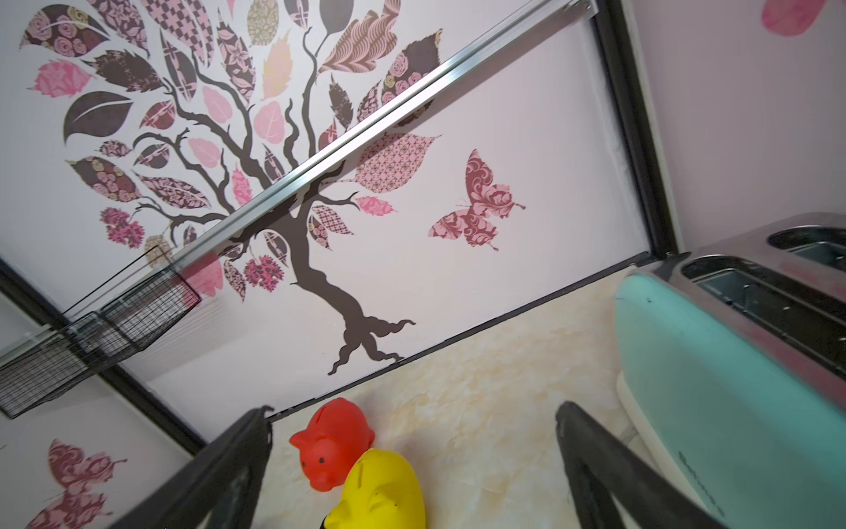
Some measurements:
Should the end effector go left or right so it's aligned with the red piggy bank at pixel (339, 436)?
Left
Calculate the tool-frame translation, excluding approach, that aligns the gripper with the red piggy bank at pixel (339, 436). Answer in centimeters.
Left: 11.4 cm, down: 34.8 cm
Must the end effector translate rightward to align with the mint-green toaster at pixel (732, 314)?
Yes
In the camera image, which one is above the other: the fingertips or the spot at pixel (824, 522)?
The fingertips
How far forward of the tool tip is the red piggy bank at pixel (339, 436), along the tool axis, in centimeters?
22.8 cm
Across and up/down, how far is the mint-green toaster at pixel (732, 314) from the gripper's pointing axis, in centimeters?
Right: 20.1 cm, down: 2.8 cm
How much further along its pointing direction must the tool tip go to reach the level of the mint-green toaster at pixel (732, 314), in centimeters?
9.0 cm
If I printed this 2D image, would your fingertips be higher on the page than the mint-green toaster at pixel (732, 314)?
No
